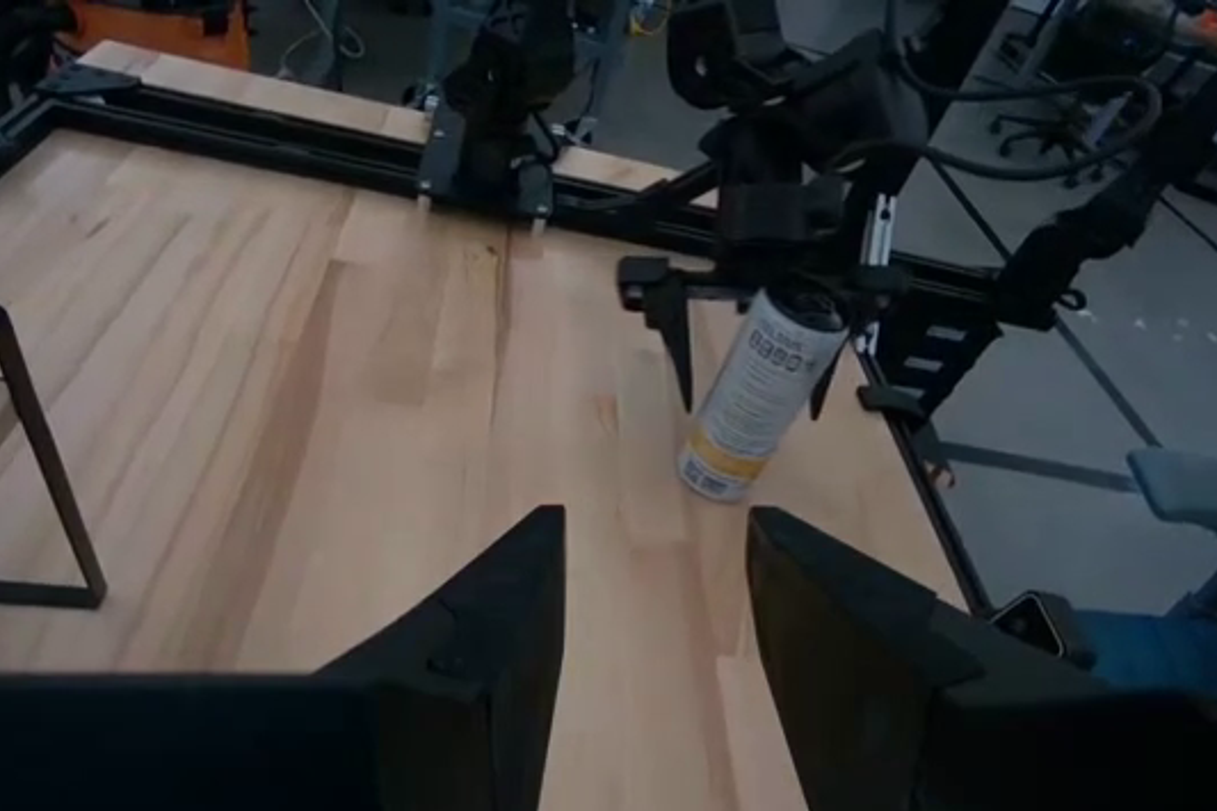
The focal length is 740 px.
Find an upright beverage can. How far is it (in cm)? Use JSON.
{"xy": [763, 394], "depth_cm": 46.0}
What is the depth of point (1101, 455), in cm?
224.8
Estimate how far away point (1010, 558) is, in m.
1.821
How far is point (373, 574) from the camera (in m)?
0.409
